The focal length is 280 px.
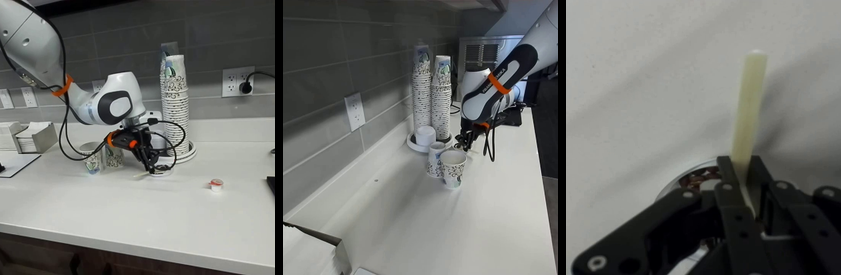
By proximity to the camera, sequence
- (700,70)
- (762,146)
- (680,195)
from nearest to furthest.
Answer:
(680,195) → (700,70) → (762,146)

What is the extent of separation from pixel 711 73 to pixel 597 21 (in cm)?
7.1

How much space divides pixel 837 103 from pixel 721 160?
79mm

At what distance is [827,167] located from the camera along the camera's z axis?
194mm

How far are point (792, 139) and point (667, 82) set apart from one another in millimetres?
89

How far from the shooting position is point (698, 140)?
0.19m

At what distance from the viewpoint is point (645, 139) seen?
7.59 inches

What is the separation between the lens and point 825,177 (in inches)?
7.81

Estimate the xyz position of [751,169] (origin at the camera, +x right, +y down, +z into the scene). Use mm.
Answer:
(27, 18, 158)

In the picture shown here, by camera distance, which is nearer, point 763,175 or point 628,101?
point 763,175

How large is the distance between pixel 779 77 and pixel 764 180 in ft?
0.21

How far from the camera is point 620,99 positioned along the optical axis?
0.588 ft

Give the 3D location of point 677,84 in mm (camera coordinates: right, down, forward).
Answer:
(-16, -33, 173)

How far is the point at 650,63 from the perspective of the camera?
0.549 ft

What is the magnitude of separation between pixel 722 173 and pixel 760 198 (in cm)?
2.3

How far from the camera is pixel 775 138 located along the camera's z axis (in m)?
0.19

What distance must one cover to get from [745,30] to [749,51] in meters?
0.01

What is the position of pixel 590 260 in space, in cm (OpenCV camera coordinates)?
(-3.4, 3.7, 8.2)

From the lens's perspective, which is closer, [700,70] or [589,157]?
[700,70]

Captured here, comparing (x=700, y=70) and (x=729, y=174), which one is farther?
(x=700, y=70)

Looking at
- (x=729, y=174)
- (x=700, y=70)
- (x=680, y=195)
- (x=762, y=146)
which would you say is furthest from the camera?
(x=762, y=146)

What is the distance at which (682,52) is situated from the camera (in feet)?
0.54

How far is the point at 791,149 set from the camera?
19.0 cm
